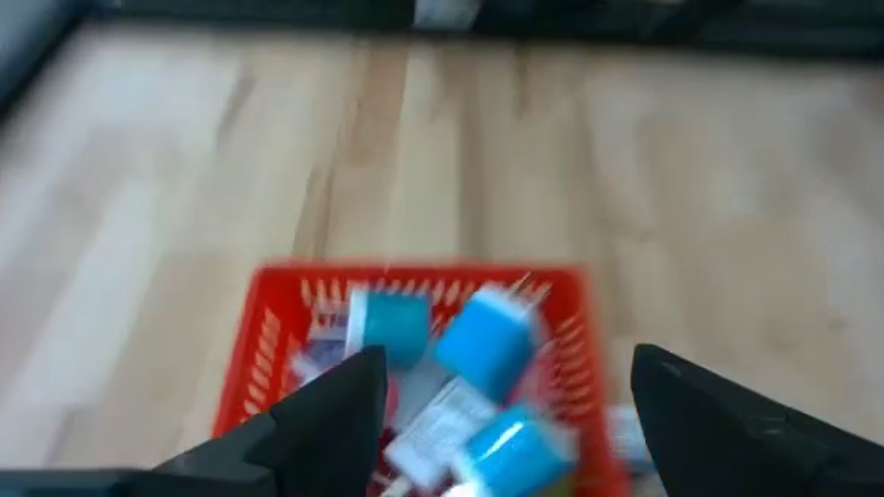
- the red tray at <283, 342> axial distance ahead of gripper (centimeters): 10.4
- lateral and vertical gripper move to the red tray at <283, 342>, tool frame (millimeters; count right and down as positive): (-95, 49)
